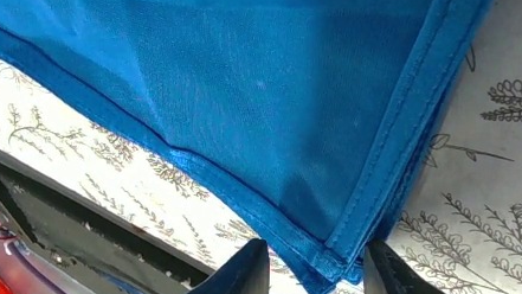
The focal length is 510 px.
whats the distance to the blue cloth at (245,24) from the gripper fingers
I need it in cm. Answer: 6.5 cm in a straight line.
